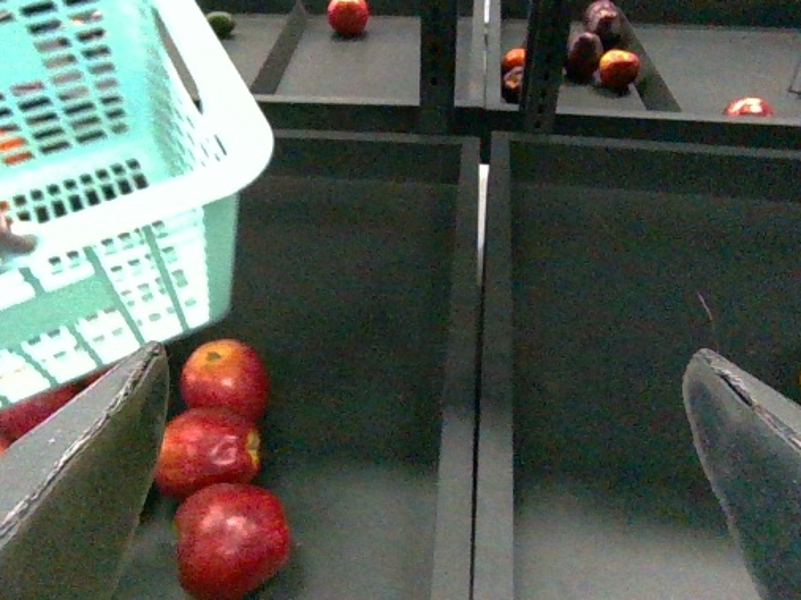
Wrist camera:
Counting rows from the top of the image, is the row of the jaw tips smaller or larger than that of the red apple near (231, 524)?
The row number is smaller for the jaw tips.
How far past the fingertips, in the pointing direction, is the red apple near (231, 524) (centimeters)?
About 20.4 centimeters along the axis.
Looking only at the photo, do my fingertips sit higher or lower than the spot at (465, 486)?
In the photo, the fingertips appear higher than the spot at (465, 486).
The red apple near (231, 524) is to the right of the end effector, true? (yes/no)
No.
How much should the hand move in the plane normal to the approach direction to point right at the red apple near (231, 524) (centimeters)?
Shift 11.0 centimeters left and 33.6 centimeters down.
